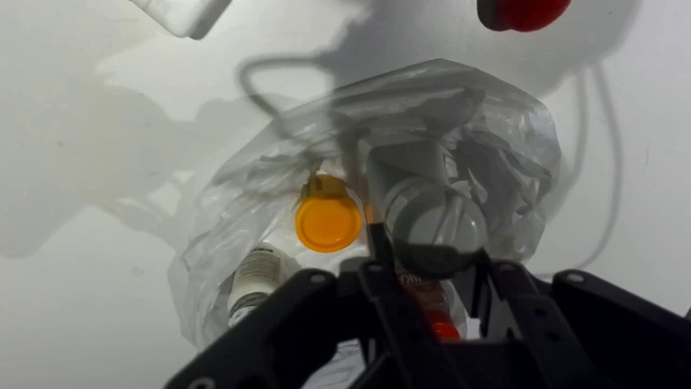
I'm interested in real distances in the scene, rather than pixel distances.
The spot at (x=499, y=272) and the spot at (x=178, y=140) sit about 10.7 inches from each other.
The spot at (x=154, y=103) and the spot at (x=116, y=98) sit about 1.0 inches from each other.
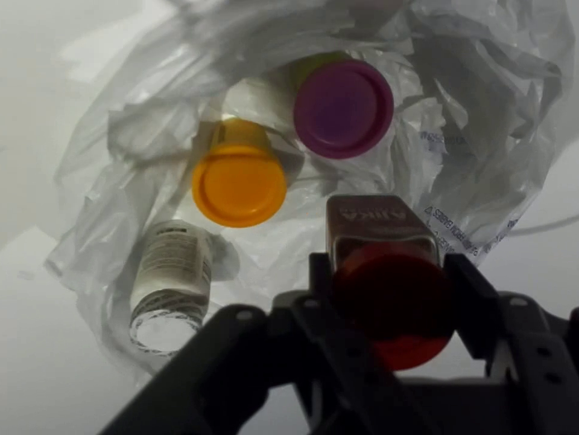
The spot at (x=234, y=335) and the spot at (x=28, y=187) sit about 9.5 inches from each other.
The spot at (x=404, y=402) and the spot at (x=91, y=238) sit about 7.9 inches from each other.
